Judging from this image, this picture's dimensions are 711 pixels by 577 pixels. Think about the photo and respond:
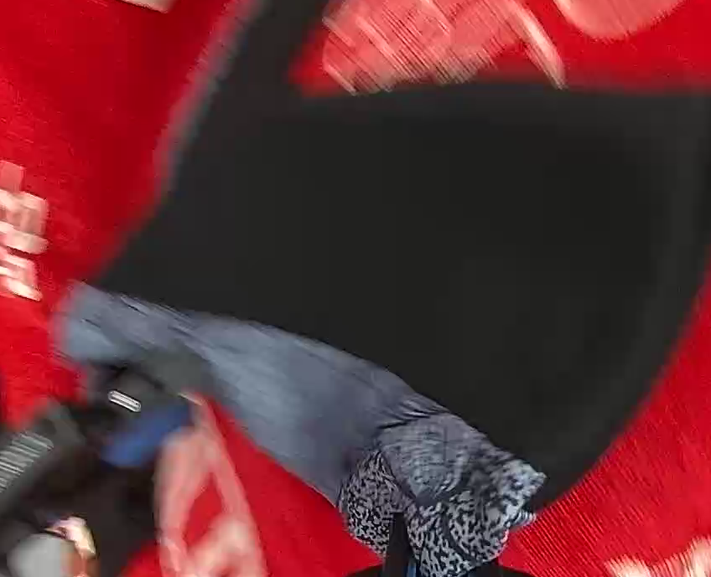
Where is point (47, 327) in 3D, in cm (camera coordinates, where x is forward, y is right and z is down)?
(55.9, -38.5, 2.7)

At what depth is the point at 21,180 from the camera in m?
0.426

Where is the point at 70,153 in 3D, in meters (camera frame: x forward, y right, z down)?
(0.428, -0.272, -0.141)

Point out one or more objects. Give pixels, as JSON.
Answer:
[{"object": "pants", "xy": [317, 402]}]

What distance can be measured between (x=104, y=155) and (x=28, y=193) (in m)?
0.091

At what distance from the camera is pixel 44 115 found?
0.393 meters

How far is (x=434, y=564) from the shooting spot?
0.318ft

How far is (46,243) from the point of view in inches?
18.92

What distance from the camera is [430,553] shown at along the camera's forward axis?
0.322 ft

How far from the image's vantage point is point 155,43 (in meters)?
0.388

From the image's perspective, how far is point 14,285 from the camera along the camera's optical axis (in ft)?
1.677

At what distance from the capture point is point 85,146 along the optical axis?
43.0cm
